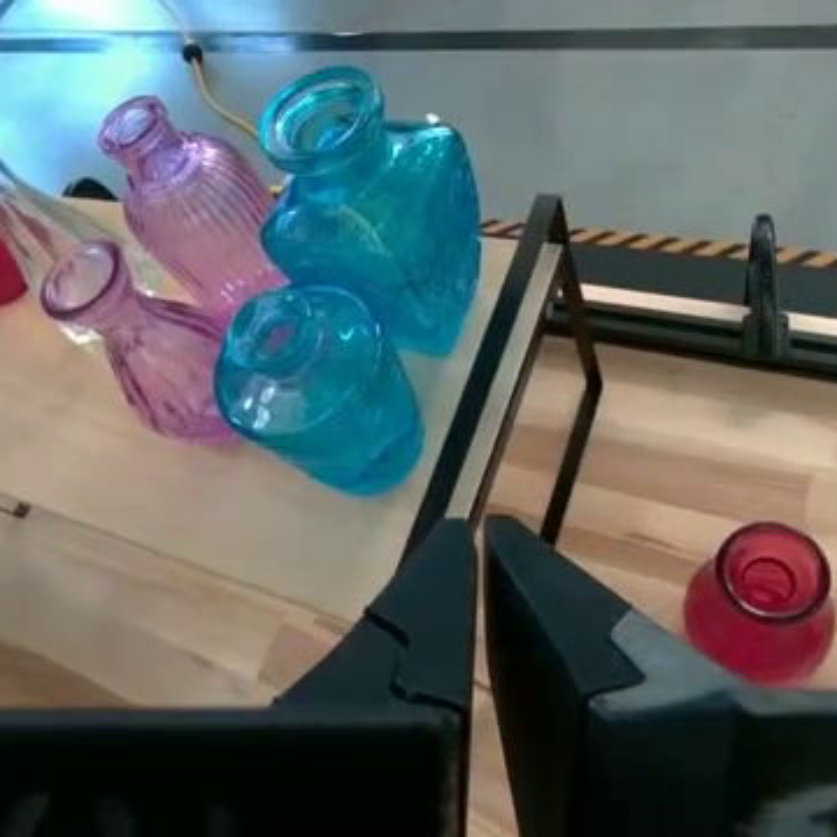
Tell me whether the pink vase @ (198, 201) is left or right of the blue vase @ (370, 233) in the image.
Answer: left
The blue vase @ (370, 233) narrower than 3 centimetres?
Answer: no
